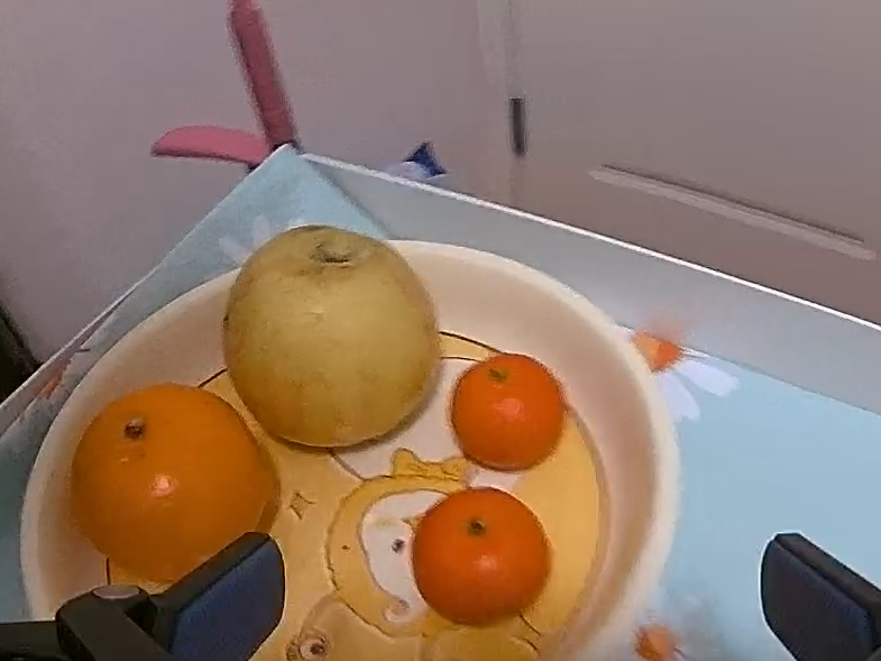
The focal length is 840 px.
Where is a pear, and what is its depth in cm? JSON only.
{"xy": [332, 337], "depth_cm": 24.3}
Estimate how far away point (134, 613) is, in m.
0.092
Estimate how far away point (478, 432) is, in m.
0.259
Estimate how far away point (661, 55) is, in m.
1.171
